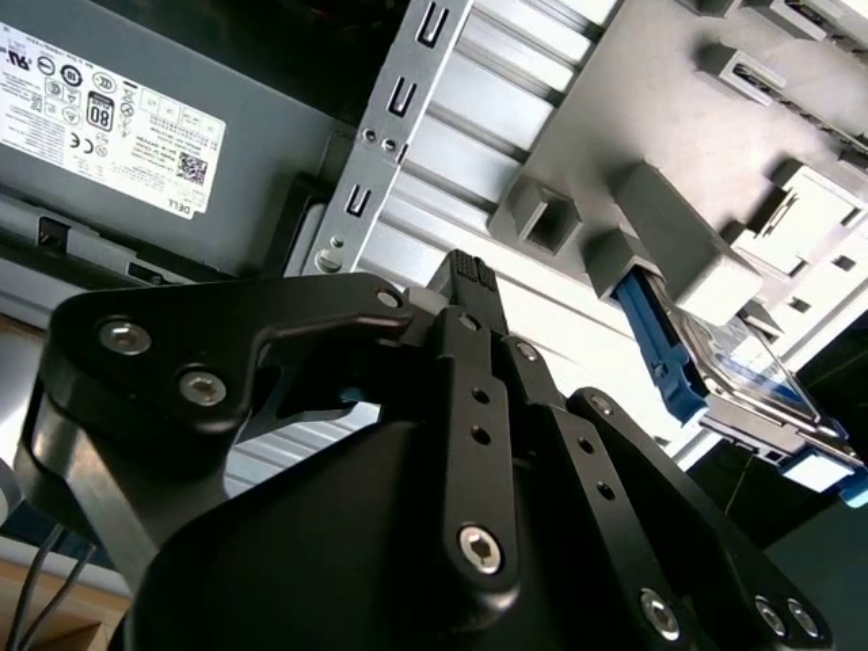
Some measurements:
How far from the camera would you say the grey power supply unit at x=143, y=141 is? 192mm
